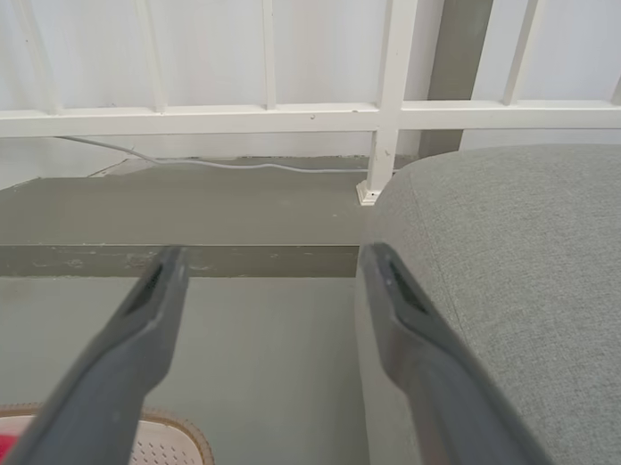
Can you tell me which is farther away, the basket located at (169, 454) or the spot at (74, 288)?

The spot at (74, 288).

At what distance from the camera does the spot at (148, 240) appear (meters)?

0.745 metres.

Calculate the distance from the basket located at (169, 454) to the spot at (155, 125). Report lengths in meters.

0.536 metres.

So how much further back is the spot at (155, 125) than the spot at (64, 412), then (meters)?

0.681 metres.

